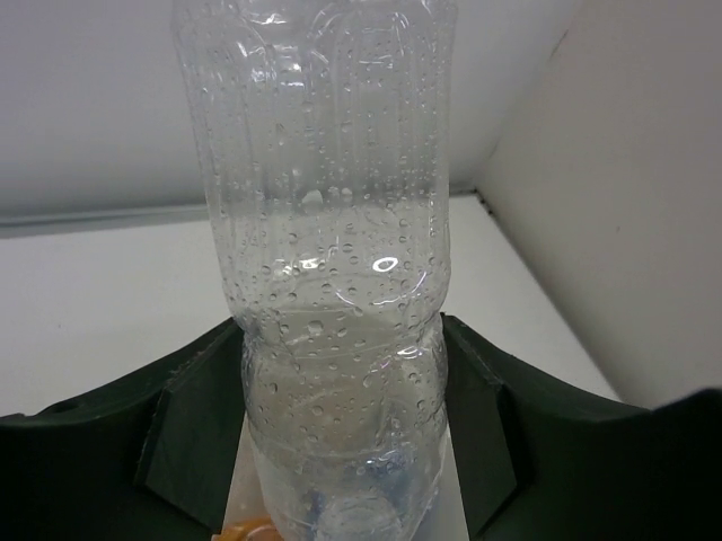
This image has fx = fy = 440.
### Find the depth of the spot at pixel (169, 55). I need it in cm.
48.8cm.

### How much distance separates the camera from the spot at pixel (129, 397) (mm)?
82mm.

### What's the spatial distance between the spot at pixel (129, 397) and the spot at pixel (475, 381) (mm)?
72mm.

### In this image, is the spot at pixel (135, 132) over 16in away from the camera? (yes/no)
Yes.

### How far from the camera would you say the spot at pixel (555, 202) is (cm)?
75.7cm.

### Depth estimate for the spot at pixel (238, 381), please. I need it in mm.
130mm.

